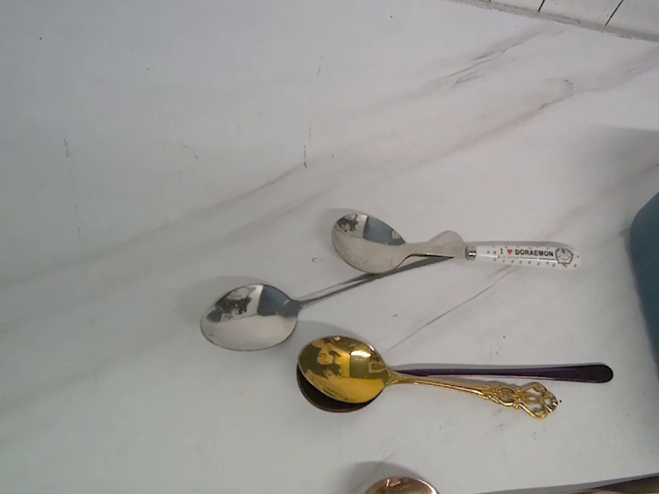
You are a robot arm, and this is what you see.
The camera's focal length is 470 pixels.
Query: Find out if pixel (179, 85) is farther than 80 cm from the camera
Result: no
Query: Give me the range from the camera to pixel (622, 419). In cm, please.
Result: roughly 27.7 cm
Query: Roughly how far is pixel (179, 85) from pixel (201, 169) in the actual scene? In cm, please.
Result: roughly 6.0 cm
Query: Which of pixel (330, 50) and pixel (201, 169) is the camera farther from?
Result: pixel (330, 50)
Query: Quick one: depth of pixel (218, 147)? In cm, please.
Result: roughly 32.6 cm
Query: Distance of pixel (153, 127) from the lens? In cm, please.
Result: roughly 32.7 cm
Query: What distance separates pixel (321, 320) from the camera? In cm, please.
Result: roughly 28.6 cm
